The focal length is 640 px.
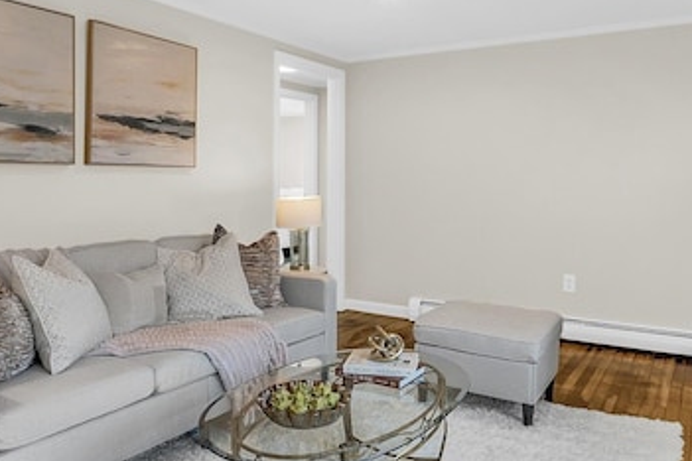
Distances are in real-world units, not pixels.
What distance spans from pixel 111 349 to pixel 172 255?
79 cm

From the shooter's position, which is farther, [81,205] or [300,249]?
[300,249]

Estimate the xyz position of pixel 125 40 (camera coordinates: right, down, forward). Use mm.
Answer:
(-1269, -1095, 3538)

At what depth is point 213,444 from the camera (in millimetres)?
2040

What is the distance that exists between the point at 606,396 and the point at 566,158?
185 cm

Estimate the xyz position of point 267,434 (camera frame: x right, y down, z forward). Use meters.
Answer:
(-0.26, 0.66, 2.15)

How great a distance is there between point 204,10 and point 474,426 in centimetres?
298

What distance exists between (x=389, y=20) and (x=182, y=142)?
1.67 meters

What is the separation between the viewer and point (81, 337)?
2.60 m

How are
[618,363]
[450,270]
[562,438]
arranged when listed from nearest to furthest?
[562,438] → [618,363] → [450,270]

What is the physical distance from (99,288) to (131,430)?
0.73 m

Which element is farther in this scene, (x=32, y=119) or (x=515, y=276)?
(x=515, y=276)

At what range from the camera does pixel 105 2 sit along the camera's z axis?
345cm

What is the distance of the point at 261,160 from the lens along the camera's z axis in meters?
4.69

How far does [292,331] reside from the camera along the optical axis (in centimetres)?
342

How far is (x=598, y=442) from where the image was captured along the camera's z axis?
300 centimetres

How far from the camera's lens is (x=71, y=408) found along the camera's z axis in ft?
7.48

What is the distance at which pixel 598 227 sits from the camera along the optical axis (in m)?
4.71

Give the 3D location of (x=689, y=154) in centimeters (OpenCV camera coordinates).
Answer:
(234, -53, 435)

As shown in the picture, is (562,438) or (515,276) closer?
(562,438)

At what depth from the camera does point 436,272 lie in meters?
5.40

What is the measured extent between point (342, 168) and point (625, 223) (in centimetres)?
239

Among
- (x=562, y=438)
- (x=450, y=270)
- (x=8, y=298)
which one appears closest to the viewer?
(x=8, y=298)
